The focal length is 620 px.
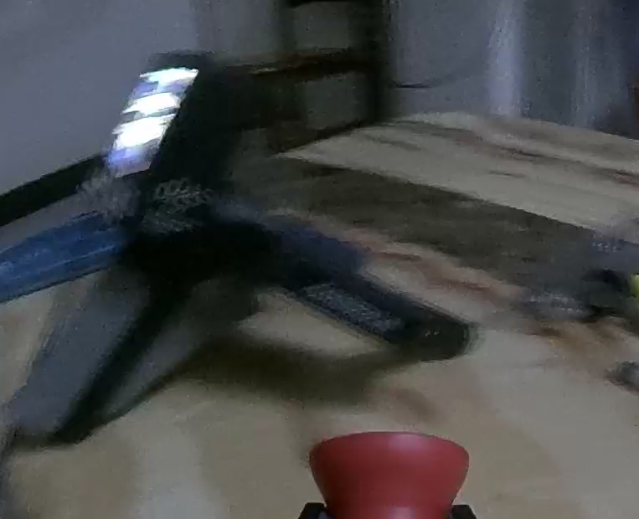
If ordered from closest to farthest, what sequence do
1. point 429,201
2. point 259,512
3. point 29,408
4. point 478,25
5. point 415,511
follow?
point 415,511 → point 259,512 → point 29,408 → point 429,201 → point 478,25

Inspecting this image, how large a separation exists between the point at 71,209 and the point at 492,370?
89.43 inches

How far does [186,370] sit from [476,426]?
0.159m

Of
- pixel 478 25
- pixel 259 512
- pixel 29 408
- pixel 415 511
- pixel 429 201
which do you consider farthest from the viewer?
pixel 478 25

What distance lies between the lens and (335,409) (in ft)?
0.927

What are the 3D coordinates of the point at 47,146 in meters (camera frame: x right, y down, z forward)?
(-1.057, -0.469, 2.262)

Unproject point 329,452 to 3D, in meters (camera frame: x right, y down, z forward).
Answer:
(0.002, 0.042, 0.132)

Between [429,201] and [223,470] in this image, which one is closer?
[223,470]

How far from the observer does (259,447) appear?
0.872ft

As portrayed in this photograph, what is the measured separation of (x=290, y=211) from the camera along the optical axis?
531 mm

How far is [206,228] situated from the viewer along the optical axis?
0.792 feet

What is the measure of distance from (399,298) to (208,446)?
110mm

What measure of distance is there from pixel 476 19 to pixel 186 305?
47.36 inches

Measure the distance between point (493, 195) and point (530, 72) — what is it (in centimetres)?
93.3

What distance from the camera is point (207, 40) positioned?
98.00 inches

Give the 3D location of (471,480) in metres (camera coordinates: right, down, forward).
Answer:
(0.059, 0.086, 0.229)

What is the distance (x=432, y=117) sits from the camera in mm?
793

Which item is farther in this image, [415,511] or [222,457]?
[222,457]

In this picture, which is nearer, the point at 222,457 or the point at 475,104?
the point at 222,457

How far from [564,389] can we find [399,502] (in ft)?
0.580

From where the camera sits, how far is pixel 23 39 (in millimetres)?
2075

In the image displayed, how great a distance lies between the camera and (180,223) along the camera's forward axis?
237 mm

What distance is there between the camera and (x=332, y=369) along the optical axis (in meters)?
0.312
